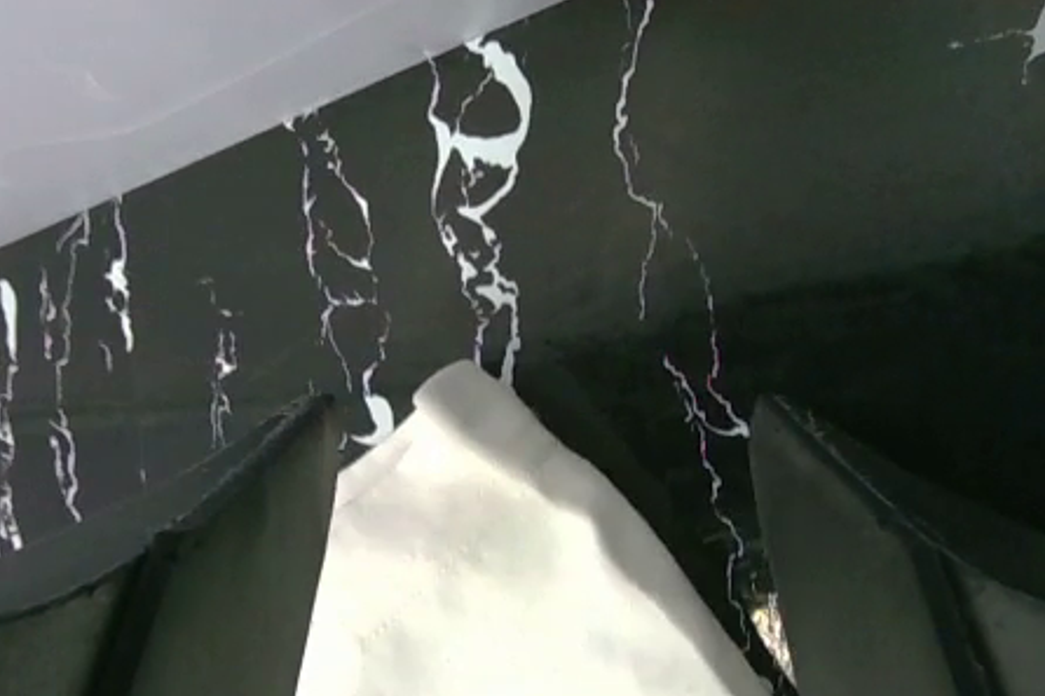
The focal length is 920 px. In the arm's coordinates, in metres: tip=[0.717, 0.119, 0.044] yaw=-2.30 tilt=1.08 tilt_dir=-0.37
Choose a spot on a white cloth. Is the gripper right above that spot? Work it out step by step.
White cloth: at (521, 683)
Spot straight below the gripper: (613, 416)
Gap right in the image ~ -0.021 m
Gap up in the image ~ -0.051 m
Image right, in the arm's axes = (cos(yaw), sin(yaw)) = (cos(-2.30), sin(-2.30)) = (-0.666, -0.746)
Image up, in the arm's axes = (-sin(yaw), cos(yaw)) = (0.746, -0.666)
Move = gap right * image right + gap up * image up = -0.021 * (-0.666, -0.746) + (-0.051) * (0.746, -0.666) = (-0.024, 0.050) m
New position = tip + move = (0.717, 0.119) + (-0.024, 0.050) = (0.693, 0.169) m
Distance to move = sqrt((-0.024)**2 + 0.050**2) = 0.055 m
Lined up (within 0.02 m)? 0.055 >= 0.02, so no
